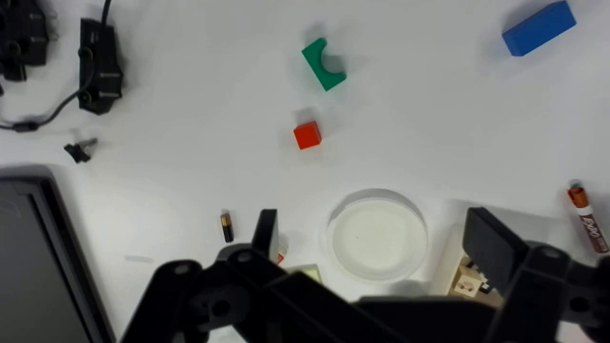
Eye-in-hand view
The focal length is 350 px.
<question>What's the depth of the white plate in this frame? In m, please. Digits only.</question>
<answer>0.539</answer>
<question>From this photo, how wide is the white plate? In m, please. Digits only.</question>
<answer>0.150</answer>
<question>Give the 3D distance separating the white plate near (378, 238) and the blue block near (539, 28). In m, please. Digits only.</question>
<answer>0.335</answer>
